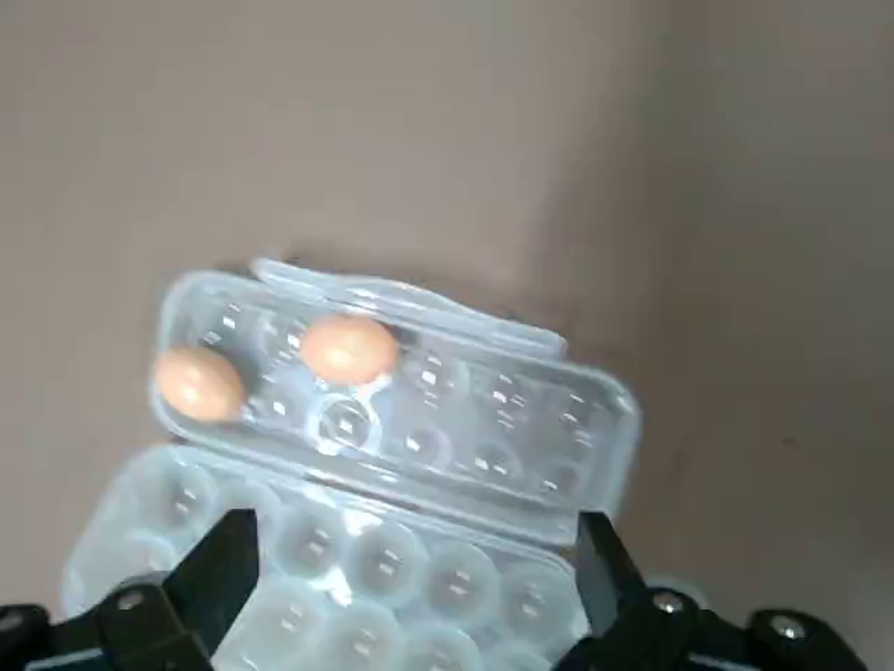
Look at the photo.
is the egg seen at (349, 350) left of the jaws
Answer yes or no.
yes
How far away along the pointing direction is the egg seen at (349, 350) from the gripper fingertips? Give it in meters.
0.167 meters
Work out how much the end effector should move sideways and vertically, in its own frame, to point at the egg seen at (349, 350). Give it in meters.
left: 0.053 meters and up: 0.026 meters
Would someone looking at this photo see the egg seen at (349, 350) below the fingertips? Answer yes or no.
no
